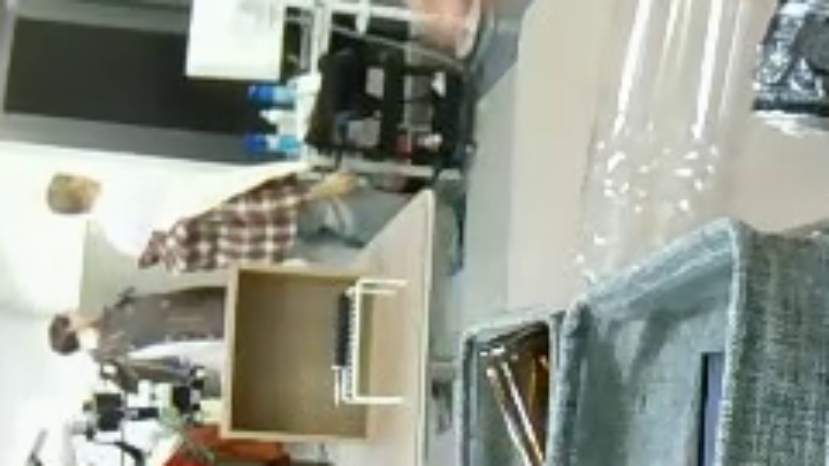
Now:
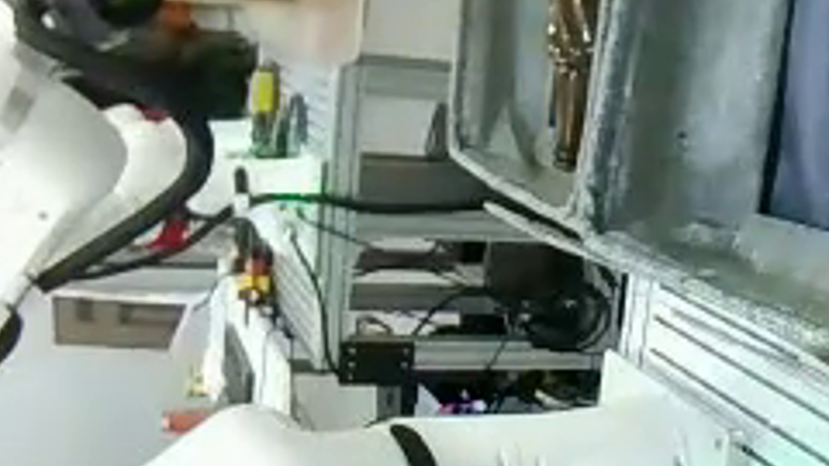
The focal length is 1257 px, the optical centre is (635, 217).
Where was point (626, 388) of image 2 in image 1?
out of view
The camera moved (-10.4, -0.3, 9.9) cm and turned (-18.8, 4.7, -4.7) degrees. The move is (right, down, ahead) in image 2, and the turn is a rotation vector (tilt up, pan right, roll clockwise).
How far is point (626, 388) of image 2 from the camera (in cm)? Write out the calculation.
In image 1: out of view, so can't triangulate
Estimated depth ≈ 109.4 cm
